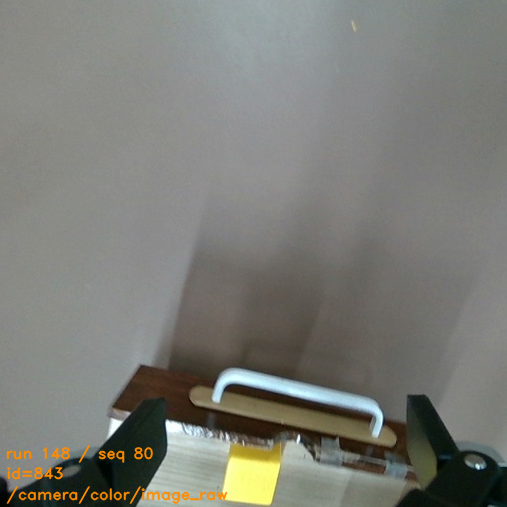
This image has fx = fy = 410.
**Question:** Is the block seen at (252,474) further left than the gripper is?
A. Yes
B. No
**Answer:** A

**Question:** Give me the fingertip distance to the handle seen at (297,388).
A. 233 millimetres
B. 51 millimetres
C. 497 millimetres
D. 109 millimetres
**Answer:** A

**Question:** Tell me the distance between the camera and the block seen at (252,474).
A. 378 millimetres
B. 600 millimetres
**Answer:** A

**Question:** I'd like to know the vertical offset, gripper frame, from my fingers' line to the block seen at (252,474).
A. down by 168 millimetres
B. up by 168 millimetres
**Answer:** A

